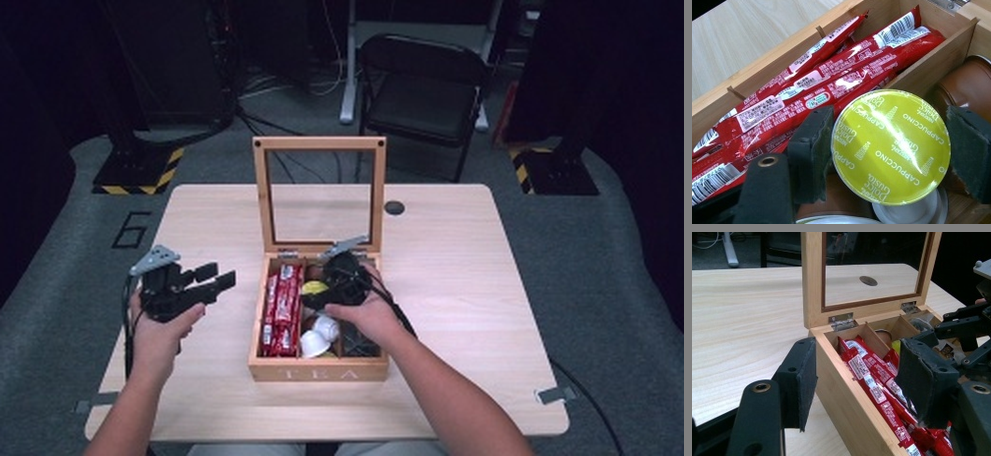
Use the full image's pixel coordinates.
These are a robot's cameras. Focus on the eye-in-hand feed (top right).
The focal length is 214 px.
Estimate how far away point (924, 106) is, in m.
0.09
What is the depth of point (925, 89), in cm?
13.9
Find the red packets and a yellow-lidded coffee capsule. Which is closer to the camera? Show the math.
Red packets: pixel (810, 87), depth ≈ 12.2 cm
Yellow-lidded coffee capsule: pixel (891, 145), depth ≈ 8.0 cm
Compare the depths: 8.0 < 12.2
Closer: yellow-lidded coffee capsule
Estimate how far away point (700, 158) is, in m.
0.13
